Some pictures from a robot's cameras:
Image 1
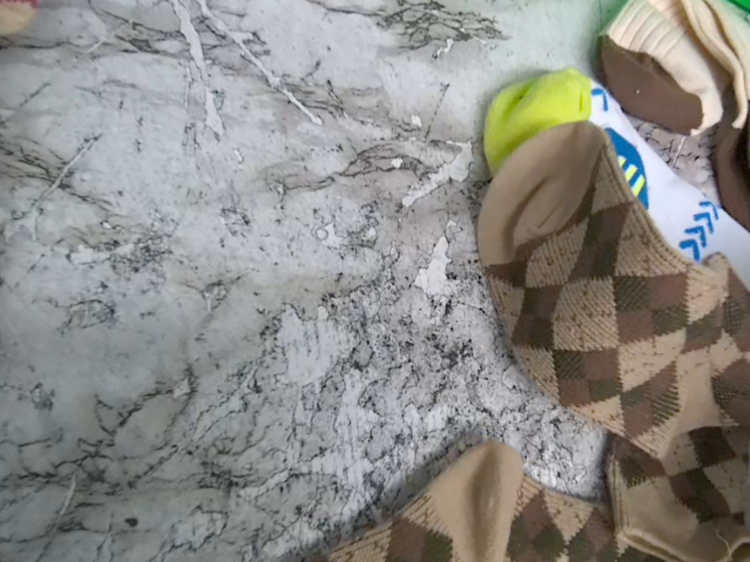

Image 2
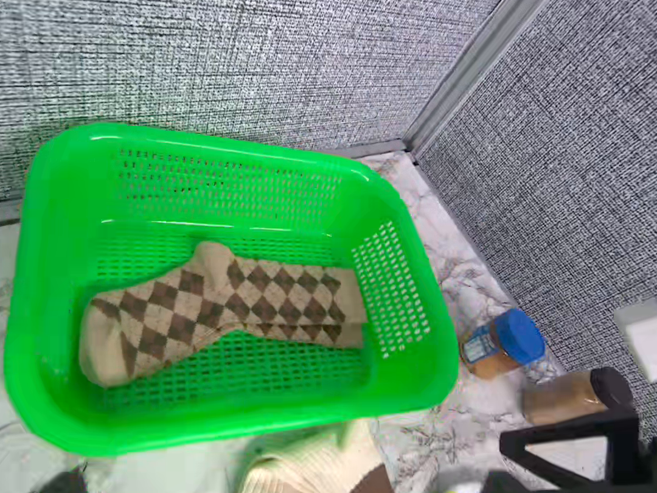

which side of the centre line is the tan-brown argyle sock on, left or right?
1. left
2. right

1.

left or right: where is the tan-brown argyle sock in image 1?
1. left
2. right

2.

